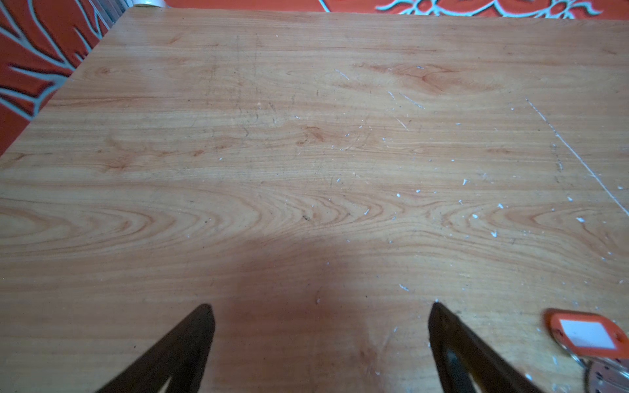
From this vantage point, how far off is point (108, 251)?
16.8 cm.

Tell which is farther away: point (367, 206) or point (319, 308).
Point (367, 206).

what depth is point (397, 160) at
21.3 cm.

Can you tell me which is farther away, point (132, 191) or point (520, 94)?
Point (520, 94).

Looking at this photo, what's the depth of point (93, 188)?
19.4 cm.

